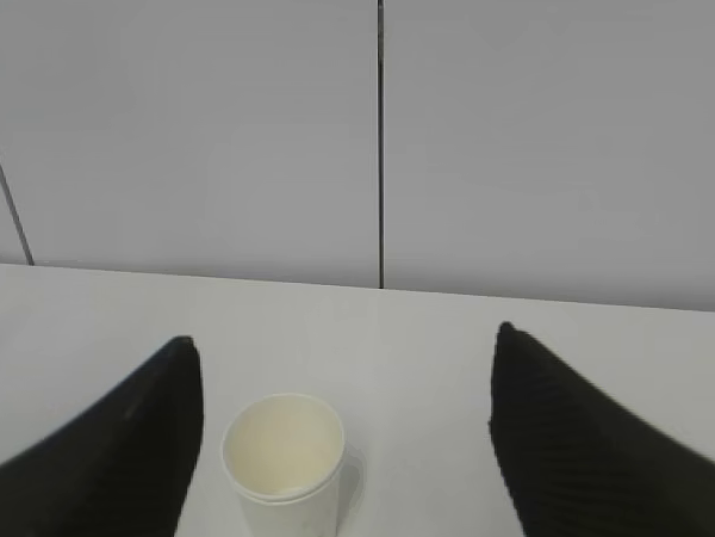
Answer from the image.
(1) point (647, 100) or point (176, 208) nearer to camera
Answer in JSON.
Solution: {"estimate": "point (647, 100)"}
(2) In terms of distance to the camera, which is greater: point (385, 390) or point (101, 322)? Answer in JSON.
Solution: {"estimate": "point (101, 322)"}
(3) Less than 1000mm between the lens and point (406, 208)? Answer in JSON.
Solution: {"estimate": true}
